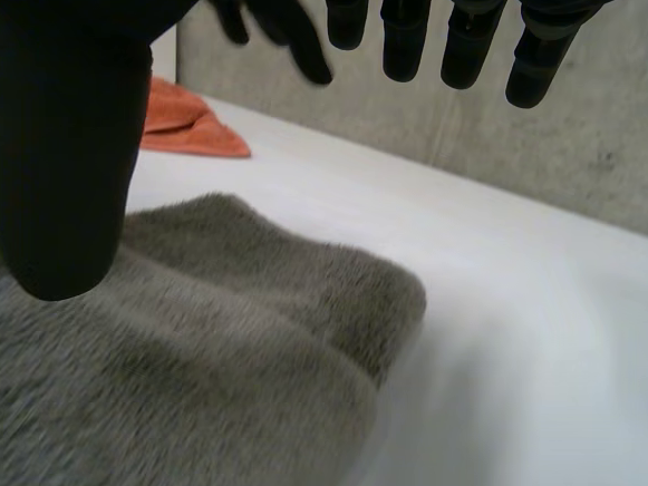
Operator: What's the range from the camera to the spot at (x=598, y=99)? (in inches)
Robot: approximately 20.0 in
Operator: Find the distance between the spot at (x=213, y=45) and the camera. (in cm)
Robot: approximately 81.8 cm
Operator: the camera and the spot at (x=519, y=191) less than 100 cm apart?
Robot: yes
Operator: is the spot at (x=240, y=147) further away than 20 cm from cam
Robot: yes
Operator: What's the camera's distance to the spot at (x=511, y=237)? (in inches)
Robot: approximately 16.9 in
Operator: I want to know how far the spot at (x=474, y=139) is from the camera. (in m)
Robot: approximately 0.602 m
